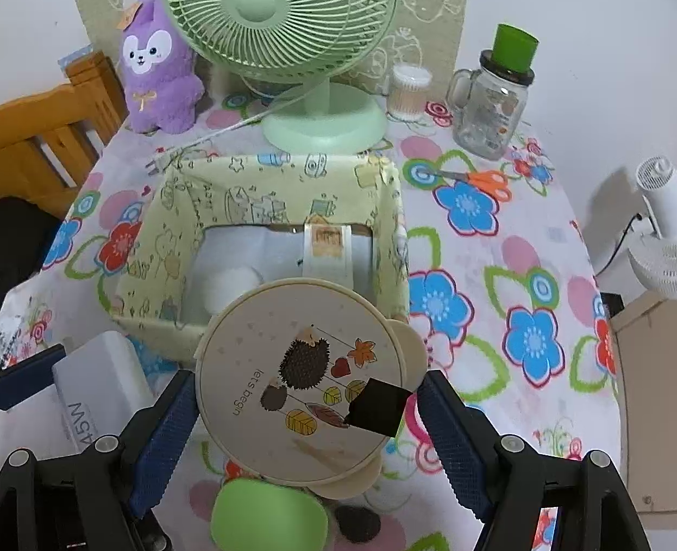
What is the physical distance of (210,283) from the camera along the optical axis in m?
0.278

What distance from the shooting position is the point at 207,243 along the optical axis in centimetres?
32.0

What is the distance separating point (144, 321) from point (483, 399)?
276 millimetres

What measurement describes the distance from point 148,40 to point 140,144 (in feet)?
0.549

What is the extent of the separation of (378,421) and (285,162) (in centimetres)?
21.5

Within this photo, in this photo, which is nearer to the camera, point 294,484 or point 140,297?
point 294,484

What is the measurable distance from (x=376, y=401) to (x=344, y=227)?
0.220m

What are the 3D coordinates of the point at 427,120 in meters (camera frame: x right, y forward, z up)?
(0.137, 0.455, 0.233)

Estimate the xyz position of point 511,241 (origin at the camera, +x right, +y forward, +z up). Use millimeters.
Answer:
(200, 348, 40)

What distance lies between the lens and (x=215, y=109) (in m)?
0.461

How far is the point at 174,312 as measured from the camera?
10.41 inches

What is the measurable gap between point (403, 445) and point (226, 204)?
26.2 centimetres

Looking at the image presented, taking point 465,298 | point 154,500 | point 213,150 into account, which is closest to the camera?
point 154,500

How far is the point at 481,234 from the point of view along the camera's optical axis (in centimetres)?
35.0

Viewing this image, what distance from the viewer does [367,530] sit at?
20.5cm

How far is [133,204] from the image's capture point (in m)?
0.361

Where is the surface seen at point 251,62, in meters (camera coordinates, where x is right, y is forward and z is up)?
(-0.078, 0.264, 0.204)

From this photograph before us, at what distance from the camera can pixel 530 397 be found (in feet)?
0.862

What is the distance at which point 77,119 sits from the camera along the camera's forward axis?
0.435m

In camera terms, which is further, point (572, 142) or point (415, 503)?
point (572, 142)

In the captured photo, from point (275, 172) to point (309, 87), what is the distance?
0.622ft

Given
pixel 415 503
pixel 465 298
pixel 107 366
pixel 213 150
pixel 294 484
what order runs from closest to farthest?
1. pixel 294 484
2. pixel 107 366
3. pixel 415 503
4. pixel 465 298
5. pixel 213 150

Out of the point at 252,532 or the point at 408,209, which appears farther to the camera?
the point at 408,209
